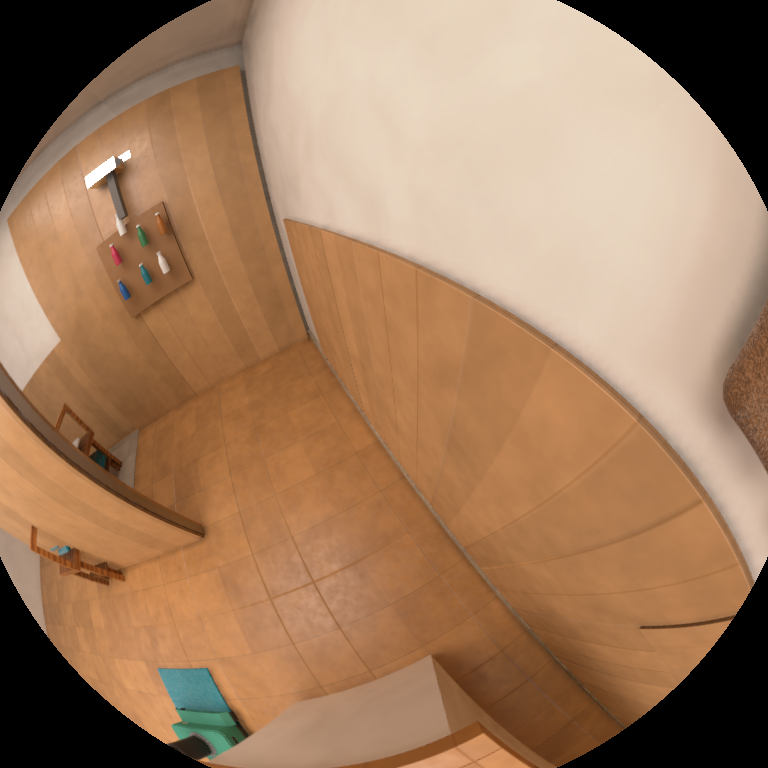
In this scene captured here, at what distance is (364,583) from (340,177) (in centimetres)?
169.2

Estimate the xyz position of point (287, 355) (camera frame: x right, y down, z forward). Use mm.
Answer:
(-933, -276, 2325)

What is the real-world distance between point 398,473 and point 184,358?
2092 millimetres

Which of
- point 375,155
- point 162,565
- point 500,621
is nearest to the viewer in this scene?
point 375,155

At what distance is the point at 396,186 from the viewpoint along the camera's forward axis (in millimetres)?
396

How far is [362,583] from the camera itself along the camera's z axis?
1.034m

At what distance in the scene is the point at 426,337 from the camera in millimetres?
554

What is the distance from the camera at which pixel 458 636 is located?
0.774 meters

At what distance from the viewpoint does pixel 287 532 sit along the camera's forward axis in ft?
4.074

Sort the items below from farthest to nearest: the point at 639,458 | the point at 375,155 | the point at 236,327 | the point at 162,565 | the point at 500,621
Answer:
the point at 236,327 → the point at 162,565 → the point at 500,621 → the point at 375,155 → the point at 639,458

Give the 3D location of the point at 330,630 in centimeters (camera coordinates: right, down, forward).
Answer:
(-27.6, 127.0, 84.6)

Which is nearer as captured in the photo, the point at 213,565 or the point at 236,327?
the point at 213,565

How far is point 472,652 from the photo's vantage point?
2.271ft

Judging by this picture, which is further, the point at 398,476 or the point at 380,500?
the point at 398,476

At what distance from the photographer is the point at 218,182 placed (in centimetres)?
113.8

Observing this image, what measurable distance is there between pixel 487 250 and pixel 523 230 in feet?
0.242

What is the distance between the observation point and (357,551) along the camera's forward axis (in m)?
1.159

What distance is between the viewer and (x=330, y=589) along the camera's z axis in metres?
1.013

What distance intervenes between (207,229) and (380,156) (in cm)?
176.4

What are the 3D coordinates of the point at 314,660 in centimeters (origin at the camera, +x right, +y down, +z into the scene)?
(-36.0, 143.3, 71.0)

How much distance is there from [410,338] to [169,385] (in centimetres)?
247.2

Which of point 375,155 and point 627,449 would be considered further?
point 375,155

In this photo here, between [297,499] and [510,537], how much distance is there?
1.234 metres
